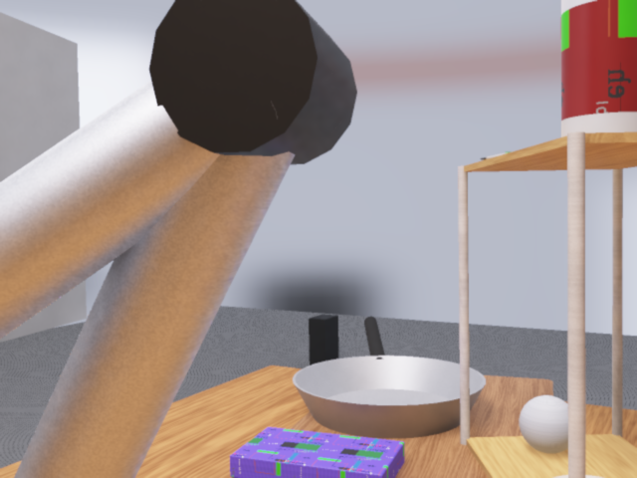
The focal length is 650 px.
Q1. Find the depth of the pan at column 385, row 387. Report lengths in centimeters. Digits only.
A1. 91

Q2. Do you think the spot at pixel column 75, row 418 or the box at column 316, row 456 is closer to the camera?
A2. spot at pixel column 75, row 418

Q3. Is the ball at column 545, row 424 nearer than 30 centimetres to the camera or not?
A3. no

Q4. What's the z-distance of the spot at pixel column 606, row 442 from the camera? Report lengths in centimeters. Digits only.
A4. 68

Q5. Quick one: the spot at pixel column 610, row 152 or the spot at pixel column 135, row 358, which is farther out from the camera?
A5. spot at pixel column 610, row 152

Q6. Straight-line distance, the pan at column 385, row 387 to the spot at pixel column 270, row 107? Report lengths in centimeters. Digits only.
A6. 76

